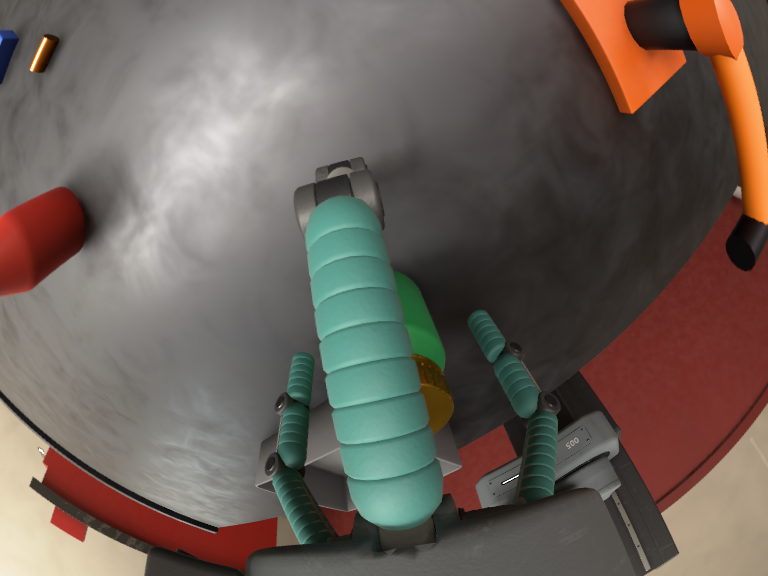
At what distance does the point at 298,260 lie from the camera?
0.184 m

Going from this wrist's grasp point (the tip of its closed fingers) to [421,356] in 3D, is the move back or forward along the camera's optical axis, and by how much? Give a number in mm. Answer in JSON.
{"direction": "back", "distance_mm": 44}

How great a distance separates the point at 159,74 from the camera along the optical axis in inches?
4.11

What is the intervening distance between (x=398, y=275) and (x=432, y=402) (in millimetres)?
89

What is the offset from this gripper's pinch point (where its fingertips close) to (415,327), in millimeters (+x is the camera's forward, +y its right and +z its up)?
(-34, 19, -14)

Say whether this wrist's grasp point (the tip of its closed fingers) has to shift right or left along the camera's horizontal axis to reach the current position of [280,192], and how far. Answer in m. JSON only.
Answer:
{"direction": "left", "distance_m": 0.058}

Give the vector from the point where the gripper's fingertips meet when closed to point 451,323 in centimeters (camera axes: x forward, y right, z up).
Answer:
(5.1, 5.7, -2.3)

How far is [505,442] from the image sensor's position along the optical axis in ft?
5.851

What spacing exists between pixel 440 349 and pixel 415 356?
0.024m

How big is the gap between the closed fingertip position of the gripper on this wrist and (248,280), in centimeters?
9.2

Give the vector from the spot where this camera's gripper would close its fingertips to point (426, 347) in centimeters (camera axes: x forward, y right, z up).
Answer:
(-3.5, 2.4, -2.4)

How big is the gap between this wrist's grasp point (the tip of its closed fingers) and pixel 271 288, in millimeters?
77

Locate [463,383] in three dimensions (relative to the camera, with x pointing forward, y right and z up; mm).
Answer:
(270, 79, -95)

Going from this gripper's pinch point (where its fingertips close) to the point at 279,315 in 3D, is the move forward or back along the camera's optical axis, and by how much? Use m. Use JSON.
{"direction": "forward", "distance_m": 0.028}

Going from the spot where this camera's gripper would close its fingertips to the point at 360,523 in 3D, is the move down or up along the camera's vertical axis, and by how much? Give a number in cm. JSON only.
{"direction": "down", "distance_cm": 3.4}

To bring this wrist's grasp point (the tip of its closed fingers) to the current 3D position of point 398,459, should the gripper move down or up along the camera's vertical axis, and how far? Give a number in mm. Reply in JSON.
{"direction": "down", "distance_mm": 19}

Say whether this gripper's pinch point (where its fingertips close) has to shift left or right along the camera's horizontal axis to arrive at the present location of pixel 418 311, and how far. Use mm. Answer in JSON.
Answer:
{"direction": "right", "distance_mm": 22}

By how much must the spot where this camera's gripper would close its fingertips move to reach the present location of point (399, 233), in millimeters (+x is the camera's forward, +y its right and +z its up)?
(7, 13, 40)

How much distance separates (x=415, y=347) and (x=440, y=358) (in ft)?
0.067

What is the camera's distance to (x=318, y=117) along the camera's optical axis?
140 millimetres
